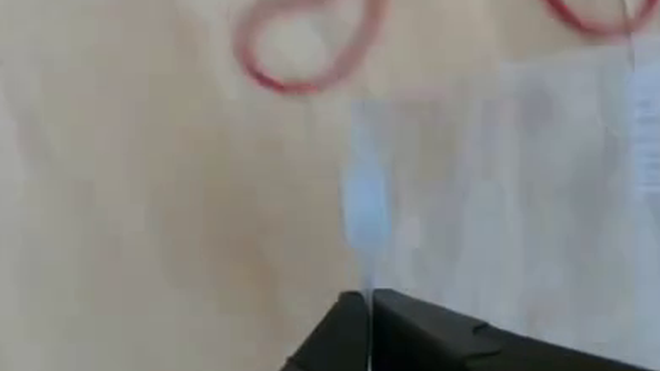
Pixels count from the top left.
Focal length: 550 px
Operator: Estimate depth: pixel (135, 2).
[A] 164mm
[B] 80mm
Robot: [A] 164mm
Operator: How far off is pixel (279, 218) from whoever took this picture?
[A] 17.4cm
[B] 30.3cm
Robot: [A] 17.4cm
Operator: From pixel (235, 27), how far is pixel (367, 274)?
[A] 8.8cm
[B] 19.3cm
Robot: [A] 8.8cm
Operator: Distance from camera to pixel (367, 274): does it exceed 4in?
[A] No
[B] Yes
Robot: [B] Yes
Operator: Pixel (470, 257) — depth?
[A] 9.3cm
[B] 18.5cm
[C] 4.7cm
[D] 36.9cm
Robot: [B] 18.5cm
